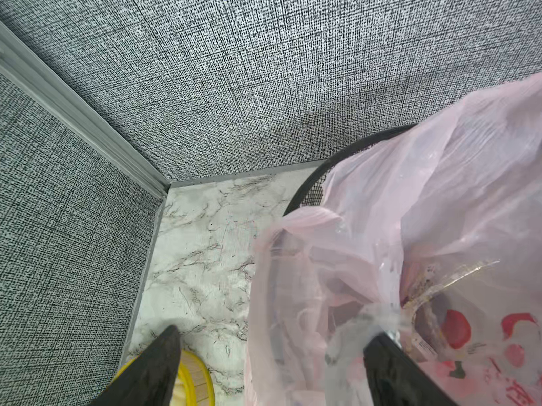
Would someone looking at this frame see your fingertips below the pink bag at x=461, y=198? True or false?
true

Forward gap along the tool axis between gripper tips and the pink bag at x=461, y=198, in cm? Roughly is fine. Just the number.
11

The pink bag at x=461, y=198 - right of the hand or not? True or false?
true

